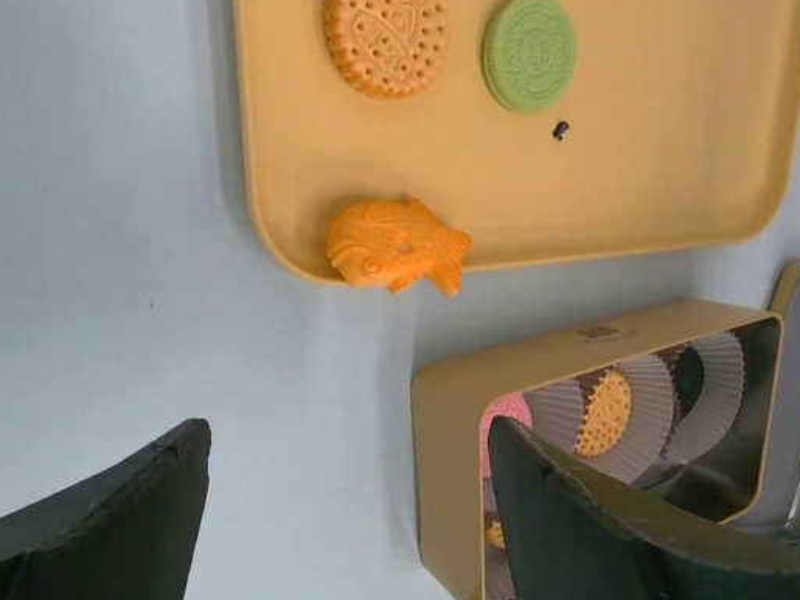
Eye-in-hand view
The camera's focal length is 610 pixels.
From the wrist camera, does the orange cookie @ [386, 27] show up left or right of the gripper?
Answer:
Right.
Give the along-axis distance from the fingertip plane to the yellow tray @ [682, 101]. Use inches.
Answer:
~8.1 inches.
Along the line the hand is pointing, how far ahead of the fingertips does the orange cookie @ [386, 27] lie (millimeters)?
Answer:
~145 millimeters.
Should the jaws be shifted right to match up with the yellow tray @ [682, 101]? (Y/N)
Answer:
Y.
